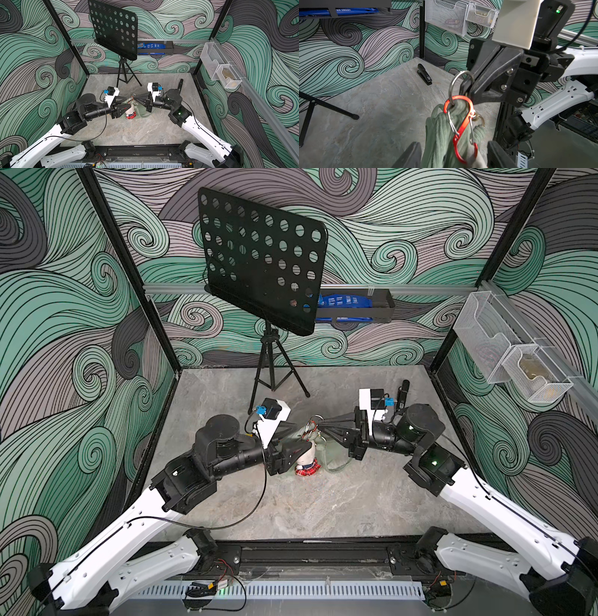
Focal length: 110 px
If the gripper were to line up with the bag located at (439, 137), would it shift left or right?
left
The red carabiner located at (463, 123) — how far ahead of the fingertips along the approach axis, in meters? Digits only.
0.014
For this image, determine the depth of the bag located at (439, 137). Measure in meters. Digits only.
0.097
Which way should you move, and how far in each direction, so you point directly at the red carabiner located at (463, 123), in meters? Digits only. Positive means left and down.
(-0.009, -0.011)
